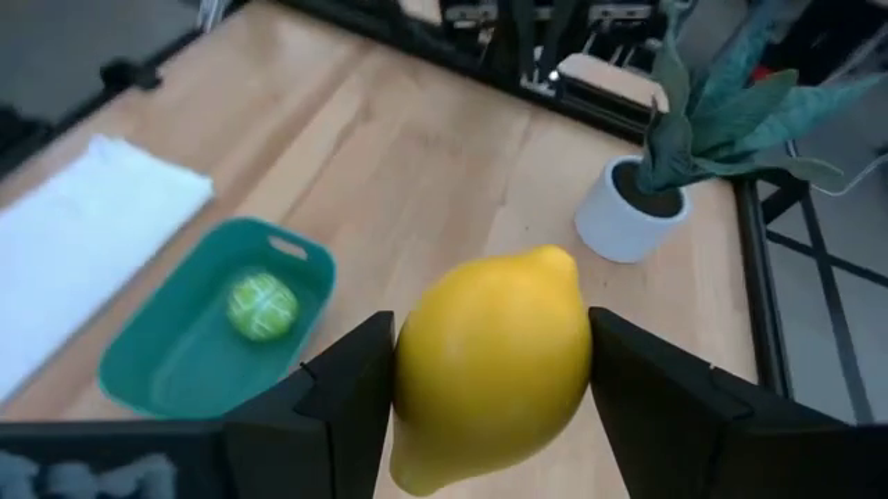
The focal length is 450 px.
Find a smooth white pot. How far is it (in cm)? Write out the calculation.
Pixel: (620, 230)
Edge pixels: (593, 186), (664, 239)
Apparent size = sqrt((664 - 593)^2 + (239 - 186)^2) = 89 px
Physical size: about 9.1 cm
Depth = focal length * physical size / apparent size = 450 * 9.1 / 89 = 46.0 cm
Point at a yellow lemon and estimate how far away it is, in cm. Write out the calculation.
Pixel: (494, 340)
Edge pixels: (460, 266), (505, 466)
Apparent size = sqrt((505 - 460)^2 + (466 - 266)^2) = 205 px
Physical size: about 4.9 cm
Depth = focal length * physical size / apparent size = 450 * 4.9 / 205 = 10.8 cm
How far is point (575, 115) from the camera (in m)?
0.638
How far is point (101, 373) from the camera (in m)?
0.278
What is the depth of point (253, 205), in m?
0.443
